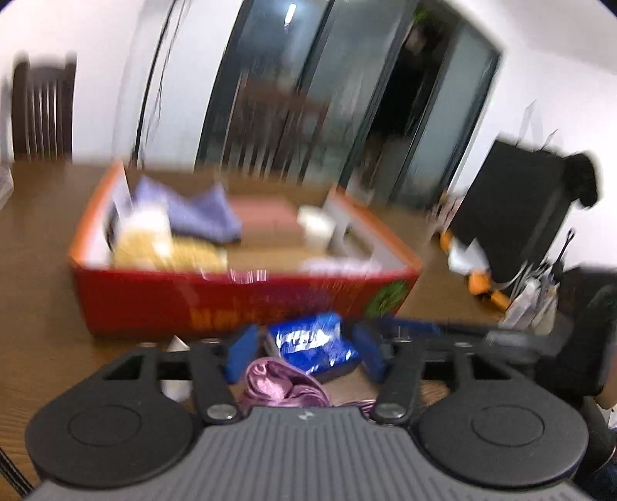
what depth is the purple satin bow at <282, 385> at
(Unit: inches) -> Approximately 6 inches.
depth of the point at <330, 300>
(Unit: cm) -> Around 26 centimetres.
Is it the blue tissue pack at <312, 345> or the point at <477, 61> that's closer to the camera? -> Closer: the blue tissue pack at <312, 345>
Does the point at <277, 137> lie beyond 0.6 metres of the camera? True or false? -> True.
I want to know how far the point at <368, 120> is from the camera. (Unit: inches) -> I'd estimate 78 inches.
